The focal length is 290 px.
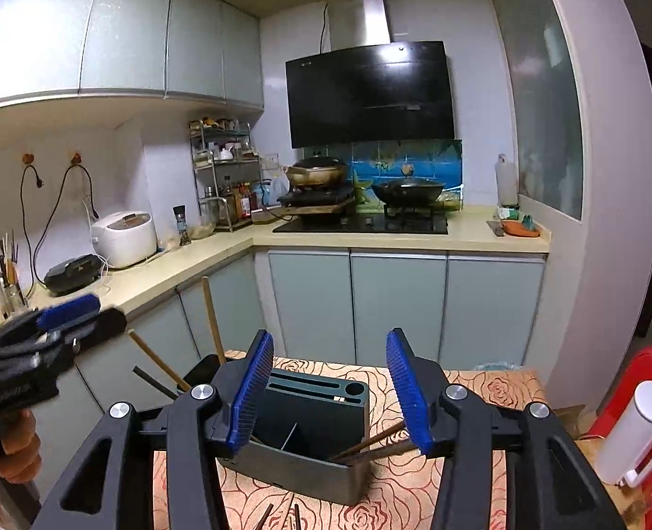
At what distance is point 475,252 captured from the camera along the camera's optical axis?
92.6 centimetres

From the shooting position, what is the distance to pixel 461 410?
68 millimetres

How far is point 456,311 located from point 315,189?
0.802m

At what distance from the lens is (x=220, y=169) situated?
1.400 m

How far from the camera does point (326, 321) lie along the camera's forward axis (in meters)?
1.254

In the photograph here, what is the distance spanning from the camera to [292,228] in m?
1.278

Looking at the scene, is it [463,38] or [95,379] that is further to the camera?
[463,38]

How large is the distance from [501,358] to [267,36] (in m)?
2.171

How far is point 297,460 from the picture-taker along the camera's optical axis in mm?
245

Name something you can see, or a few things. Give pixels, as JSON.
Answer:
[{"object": "white plastic kettle", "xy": [639, 433]}]

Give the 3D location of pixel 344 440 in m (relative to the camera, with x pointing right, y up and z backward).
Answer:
(0.020, -0.190, -0.273)

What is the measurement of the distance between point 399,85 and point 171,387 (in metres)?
1.591

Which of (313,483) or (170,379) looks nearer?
(313,483)

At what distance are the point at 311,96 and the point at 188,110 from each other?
0.644 meters

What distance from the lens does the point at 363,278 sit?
1116 millimetres

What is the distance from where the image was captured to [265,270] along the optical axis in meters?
1.276

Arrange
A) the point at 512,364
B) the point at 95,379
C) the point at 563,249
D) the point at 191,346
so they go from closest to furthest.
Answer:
the point at 95,379, the point at 563,249, the point at 191,346, the point at 512,364

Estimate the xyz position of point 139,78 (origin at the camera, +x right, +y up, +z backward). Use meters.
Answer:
(-0.724, 0.720, -0.771)
